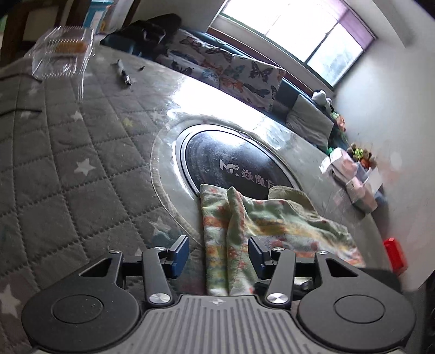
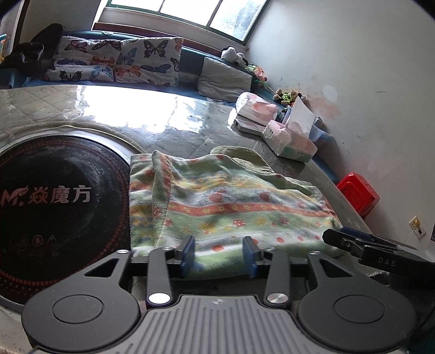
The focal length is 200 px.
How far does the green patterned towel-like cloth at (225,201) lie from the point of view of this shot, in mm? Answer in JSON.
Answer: {"estimate_mm": 219}
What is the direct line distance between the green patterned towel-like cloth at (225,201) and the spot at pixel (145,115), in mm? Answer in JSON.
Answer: {"estimate_mm": 242}
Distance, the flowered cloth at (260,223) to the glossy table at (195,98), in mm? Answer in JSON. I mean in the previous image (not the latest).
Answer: {"estimate_mm": 328}
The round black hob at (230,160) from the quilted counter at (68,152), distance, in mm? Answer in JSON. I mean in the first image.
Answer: {"estimate_mm": 246}
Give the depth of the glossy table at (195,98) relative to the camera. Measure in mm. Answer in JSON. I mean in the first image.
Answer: {"estimate_mm": 425}
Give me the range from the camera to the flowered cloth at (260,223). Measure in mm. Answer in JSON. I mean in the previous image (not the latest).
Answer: {"estimate_mm": 244}
